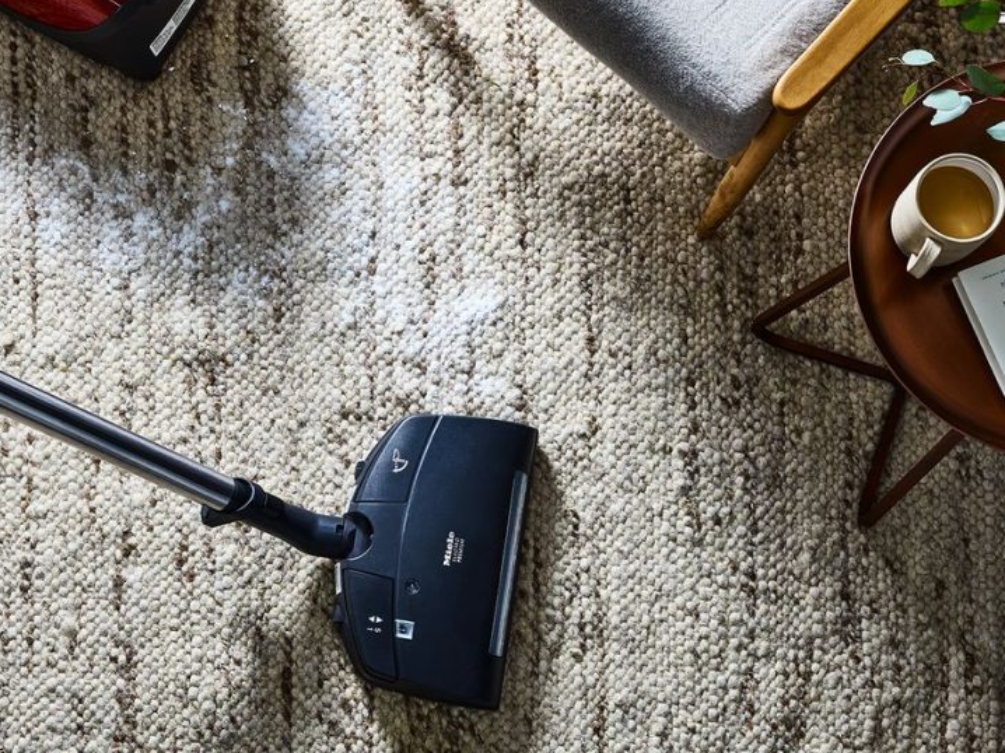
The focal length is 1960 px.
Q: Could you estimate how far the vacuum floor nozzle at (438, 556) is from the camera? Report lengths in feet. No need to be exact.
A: 8 feet
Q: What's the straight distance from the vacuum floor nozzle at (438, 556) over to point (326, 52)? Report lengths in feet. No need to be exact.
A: 2 feet
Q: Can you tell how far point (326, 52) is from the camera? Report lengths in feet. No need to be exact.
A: 8 feet
